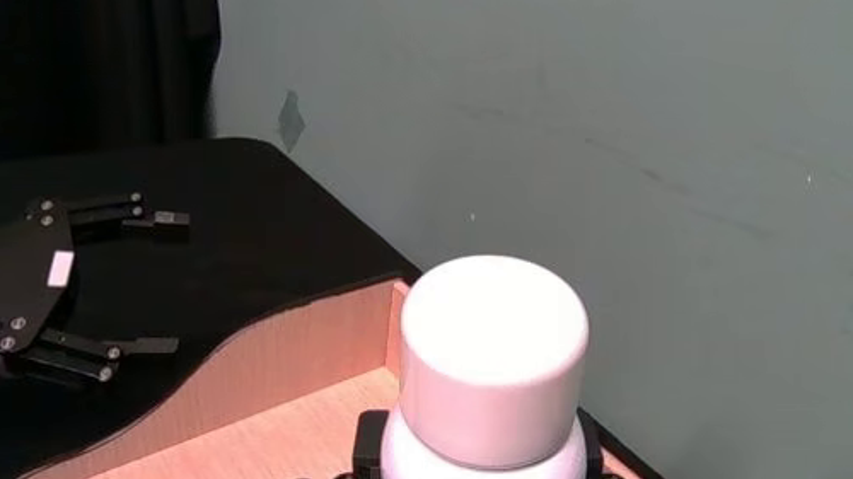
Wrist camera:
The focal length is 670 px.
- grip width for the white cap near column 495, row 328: 3.2cm
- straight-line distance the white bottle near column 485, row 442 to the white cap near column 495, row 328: 2.0cm
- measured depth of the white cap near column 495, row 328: 11.9cm
